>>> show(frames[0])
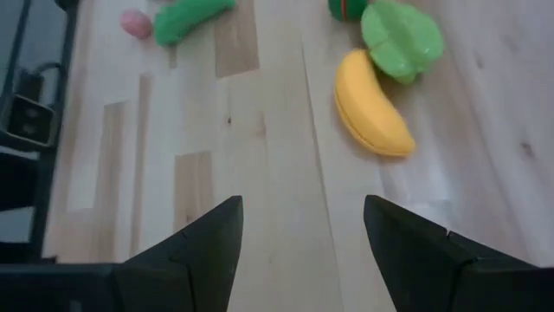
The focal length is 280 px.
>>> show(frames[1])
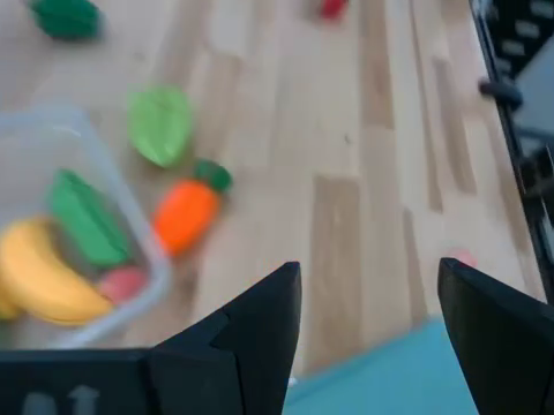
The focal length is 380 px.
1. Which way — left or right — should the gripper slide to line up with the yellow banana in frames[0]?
right
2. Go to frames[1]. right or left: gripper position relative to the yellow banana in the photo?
right
